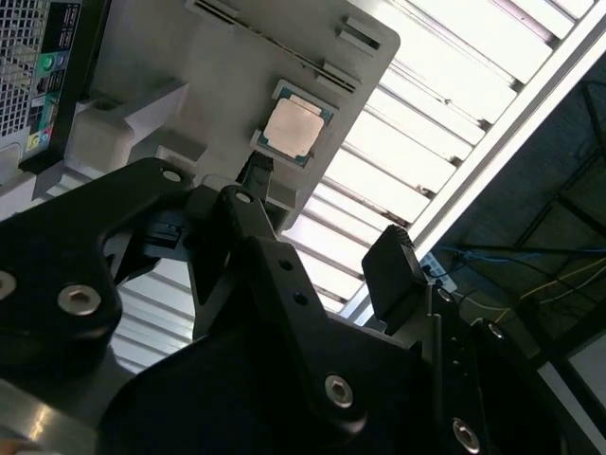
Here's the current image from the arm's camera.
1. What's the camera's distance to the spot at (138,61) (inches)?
Estimated at 12.3 inches.
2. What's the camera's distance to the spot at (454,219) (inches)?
Estimated at 15.1 inches.
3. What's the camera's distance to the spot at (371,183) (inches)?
Estimated at 14.5 inches.
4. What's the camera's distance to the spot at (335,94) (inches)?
Estimated at 12.6 inches.
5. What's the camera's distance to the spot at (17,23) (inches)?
Estimated at 9.1 inches.
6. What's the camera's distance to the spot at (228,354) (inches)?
Estimated at 2.8 inches.
